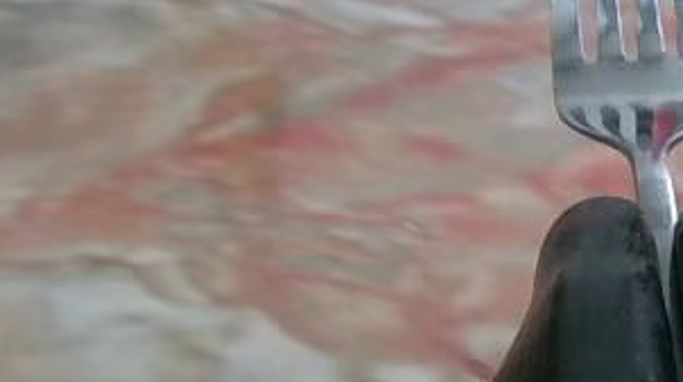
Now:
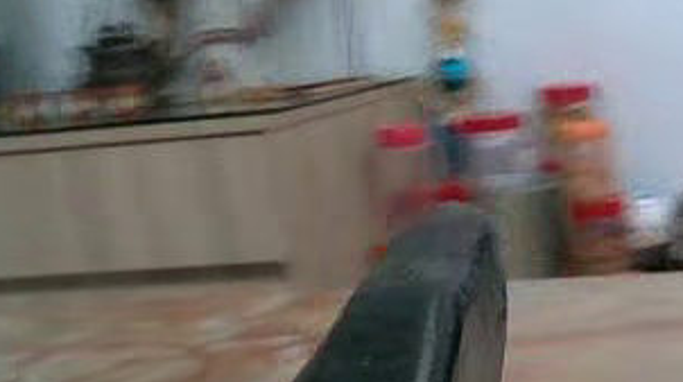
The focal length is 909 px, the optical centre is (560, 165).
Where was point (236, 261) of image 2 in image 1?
out of view
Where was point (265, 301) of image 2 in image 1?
out of view
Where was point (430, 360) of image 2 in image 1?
on the gripper
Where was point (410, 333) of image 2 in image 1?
on the gripper
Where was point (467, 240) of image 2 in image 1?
on the gripper
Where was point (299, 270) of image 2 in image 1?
out of view
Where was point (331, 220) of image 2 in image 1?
out of view
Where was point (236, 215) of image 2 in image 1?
out of view
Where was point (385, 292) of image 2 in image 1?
on the gripper
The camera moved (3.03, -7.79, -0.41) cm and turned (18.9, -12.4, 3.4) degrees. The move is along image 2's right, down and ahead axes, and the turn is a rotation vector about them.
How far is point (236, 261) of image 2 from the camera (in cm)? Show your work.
Match in image 1: out of view, so can't triangulate
Depth ≈ 101.4 cm
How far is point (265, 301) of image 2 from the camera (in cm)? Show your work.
Match in image 1: out of view, so can't triangulate
Depth ≈ 85.6 cm
